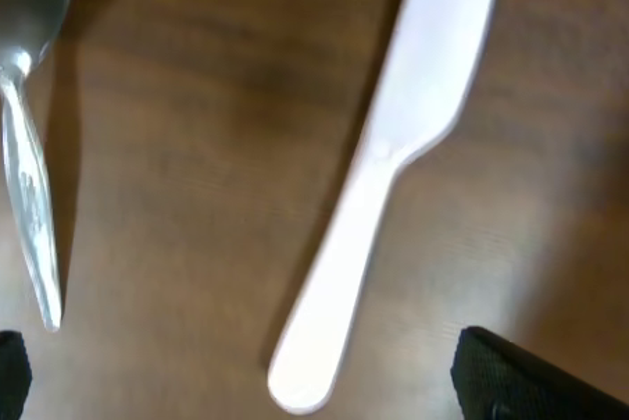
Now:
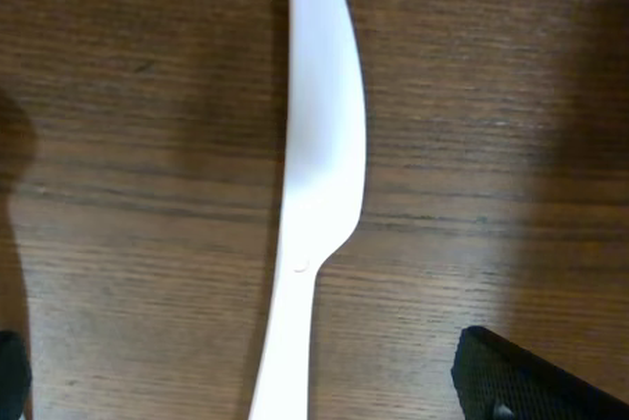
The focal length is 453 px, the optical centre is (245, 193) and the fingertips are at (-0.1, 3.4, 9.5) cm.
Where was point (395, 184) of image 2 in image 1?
[501, 85]
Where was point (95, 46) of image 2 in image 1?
out of view
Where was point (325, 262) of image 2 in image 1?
[406, 162]
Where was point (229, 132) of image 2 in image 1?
out of view
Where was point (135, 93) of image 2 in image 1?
out of view
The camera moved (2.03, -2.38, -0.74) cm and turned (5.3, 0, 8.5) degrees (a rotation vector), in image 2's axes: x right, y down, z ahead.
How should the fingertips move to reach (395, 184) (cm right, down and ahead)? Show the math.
Match in image 1: (501, 85)
Lens distortion: small
Corrected for the turn = (501, 85) rotated by (-5.3, 0, -8.5) degrees = (480, 93)
Disparity in y = 93 − 184 = -91 px
Pixels from centre = 93 − 193 = -100 px
Depth = (focal length × move down − pixels from centre × move ahead) ÷ disparity = (453 × (-2.38) − (-100) × (-0.74)) ÷ (-91) = (-1078.14 − 74) ÷ (-91) = -1152.14 ÷ (-91) = 12.7 cm
Right of the camera = (x − centre x) × depth ÷ focal length = (395 − 245) × 12.7 ÷ 453 = 4.2 cm
Down from the camera = (y − centre y) × depth ÷ focal length = (184 − 193) × 12.7 ÷ 453 = -0.3 cm
Offset = (right, down, depth) − fingertips = (4.2, -0.3, 12.7) − (-0.1, 3.4, 9.5) = (4.3, -3.7, 3.2) cm
If I closed now, would that point be between the fingertips? no
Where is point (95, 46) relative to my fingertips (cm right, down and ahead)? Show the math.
Match in image 1: out of view, so can't triangulate
Estimated depth ≈ 11.8 cm
Right of the camera = (x − centre x) × depth ÷ focal length = (95 − 245) × 11.8 ÷ 453 = -3.9 cm
Down from the camera = (y − centre y) × depth ÷ focal length = (46 − 193) × 11.8 ÷ 453 = -3.8 cm
Offset = (right, down, depth) − fingertips = (-3.9, -3.8, 11.8) − (-0.1, 3.4, 9.5) = (-3.8, -7.2, 2.3) cm
If I closed now, would that point be between the fingertips? no
